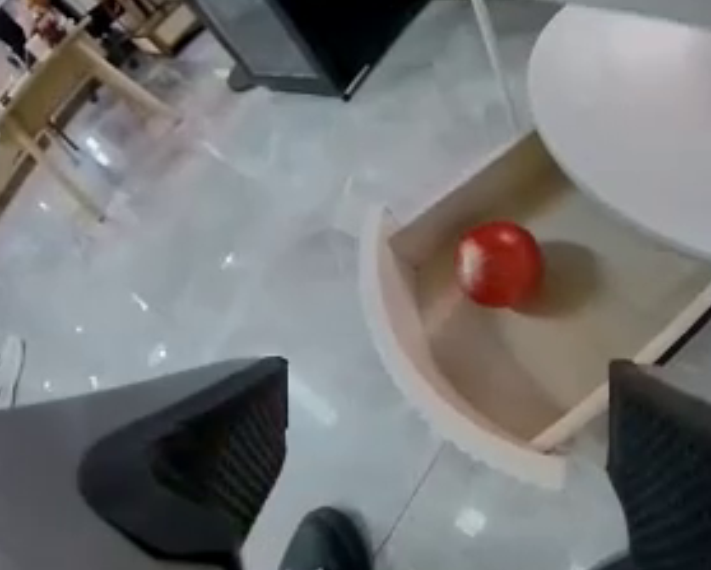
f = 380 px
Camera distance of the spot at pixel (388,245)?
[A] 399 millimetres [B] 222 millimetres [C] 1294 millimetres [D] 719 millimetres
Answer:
A
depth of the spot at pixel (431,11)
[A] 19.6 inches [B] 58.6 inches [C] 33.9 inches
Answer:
C
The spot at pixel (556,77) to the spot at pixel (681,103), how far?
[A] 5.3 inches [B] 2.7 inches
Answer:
A
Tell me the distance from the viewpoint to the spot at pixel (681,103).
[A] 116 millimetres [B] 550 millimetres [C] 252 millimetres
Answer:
C
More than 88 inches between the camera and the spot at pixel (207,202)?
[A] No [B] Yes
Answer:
A
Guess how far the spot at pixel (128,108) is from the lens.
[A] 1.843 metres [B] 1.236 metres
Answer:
A
